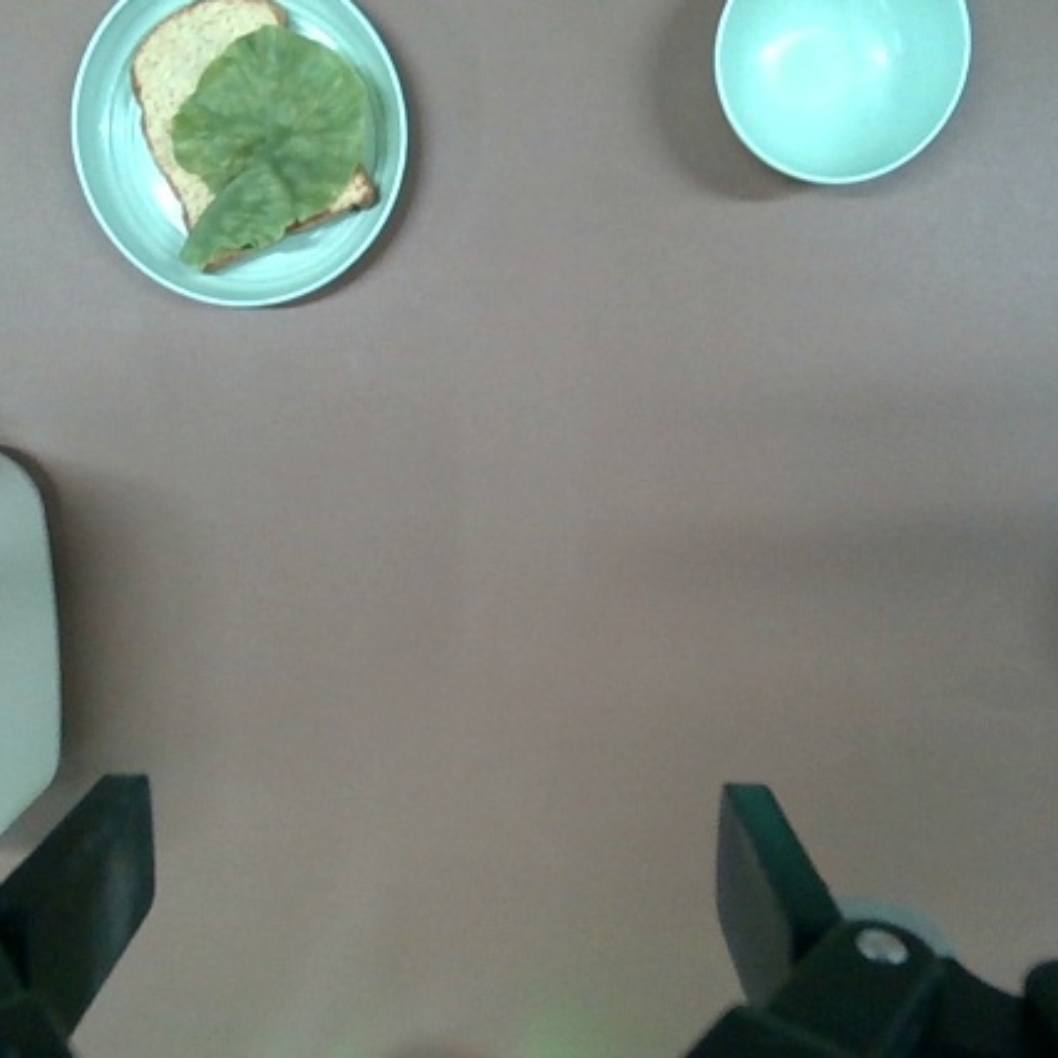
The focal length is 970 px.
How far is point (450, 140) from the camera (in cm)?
57.8
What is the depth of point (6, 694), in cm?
56.6
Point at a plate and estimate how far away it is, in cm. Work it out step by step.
Pixel: (132, 202)
Edges: (73, 130), (406, 130)
Apparent span = 406 - 73 = 333 px
Real span: about 19.6 cm
Depth = focal length * real span / apparent span = 970 * 19.6 / 333 = 57.1 cm
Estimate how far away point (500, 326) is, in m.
0.60
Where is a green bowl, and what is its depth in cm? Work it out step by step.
Pixel: (845, 26)
Edges: (716, 50), (969, 50)
Apparent span = 969 - 716 = 253 px
Real span: about 13.4 cm
Depth = focal length * real span / apparent span = 970 * 13.4 / 253 = 51.4 cm
